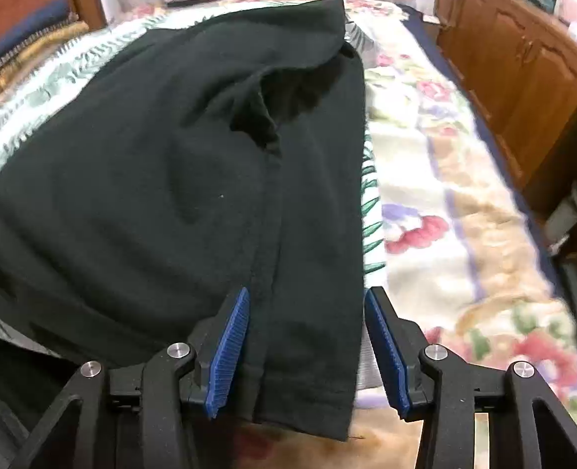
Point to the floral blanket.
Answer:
(454, 232)
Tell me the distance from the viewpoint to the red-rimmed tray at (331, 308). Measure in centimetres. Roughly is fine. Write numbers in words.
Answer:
No red-rimmed tray in view.
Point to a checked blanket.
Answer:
No checked blanket in view.
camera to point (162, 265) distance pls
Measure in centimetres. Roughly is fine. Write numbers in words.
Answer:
Thirteen centimetres.
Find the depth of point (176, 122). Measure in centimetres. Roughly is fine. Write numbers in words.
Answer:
Sixteen centimetres.
